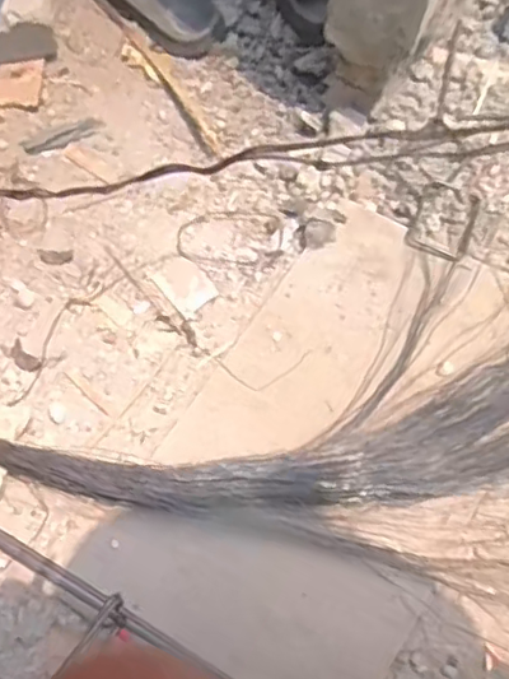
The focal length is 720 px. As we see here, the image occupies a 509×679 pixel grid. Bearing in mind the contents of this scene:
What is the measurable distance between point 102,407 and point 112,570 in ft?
0.598

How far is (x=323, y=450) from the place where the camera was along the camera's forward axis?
2.488ft

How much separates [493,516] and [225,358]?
33.3cm

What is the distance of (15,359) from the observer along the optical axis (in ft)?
2.596

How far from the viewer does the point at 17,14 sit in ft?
3.032

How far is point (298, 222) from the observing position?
0.908 metres

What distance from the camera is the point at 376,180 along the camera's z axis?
0.953m

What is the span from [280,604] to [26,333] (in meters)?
0.411

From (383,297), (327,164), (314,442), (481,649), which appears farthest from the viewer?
(327,164)

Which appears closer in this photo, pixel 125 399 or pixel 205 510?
pixel 205 510

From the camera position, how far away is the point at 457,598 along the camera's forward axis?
2.267ft

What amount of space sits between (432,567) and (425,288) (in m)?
0.323

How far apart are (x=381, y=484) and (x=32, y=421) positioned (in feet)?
1.225

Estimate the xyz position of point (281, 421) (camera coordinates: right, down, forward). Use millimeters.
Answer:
(30, 91, 784)

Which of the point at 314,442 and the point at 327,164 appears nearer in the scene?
the point at 314,442

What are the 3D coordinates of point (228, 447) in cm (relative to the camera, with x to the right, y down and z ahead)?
(-2.8, 11.7, 76.3)

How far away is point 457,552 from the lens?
27.99 inches

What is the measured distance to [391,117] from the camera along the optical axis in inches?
38.91

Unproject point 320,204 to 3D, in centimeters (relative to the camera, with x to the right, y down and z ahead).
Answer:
(7.9, -15.9, 92.7)

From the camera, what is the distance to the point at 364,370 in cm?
81.5

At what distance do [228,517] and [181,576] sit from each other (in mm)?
75

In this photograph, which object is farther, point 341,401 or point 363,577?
point 341,401

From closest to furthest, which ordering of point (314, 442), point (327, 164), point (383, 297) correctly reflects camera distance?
1. point (314, 442)
2. point (383, 297)
3. point (327, 164)
